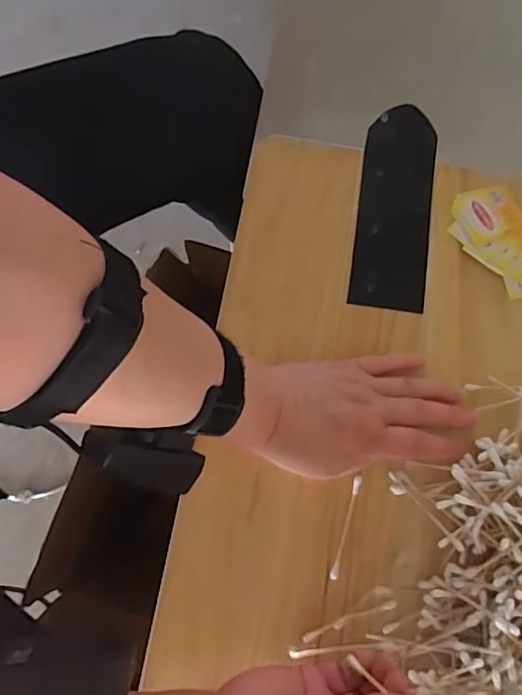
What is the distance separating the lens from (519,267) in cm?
42.2

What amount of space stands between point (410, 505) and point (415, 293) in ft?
0.534

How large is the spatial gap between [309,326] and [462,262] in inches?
5.33

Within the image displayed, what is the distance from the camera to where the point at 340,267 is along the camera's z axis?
438 mm

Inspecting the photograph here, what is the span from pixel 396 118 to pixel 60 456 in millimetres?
792

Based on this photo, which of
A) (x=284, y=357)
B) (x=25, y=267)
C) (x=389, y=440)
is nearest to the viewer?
(x=25, y=267)

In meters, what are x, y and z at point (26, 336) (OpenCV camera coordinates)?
(-0.084, -0.005, 0.205)

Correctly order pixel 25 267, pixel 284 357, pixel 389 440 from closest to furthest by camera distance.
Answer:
pixel 25 267
pixel 389 440
pixel 284 357

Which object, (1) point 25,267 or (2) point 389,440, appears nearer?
(1) point 25,267

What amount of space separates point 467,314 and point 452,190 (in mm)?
105

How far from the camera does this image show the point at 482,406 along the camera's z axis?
41.0 cm

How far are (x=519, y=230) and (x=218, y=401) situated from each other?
28.7cm

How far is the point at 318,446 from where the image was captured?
37.8cm

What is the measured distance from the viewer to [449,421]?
0.400 m

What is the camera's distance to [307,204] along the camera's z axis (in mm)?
442

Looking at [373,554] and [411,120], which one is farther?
[411,120]

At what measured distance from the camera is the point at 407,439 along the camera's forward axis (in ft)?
1.238

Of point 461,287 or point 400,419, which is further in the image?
point 461,287

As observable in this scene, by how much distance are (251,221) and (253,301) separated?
0.225 feet

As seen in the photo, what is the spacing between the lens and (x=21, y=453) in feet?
3.208

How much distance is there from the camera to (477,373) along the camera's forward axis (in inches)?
16.36

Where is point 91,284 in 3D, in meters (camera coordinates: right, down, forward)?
(-0.066, -0.025, 0.219)

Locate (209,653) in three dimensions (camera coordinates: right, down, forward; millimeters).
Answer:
(-35, 212, 404)
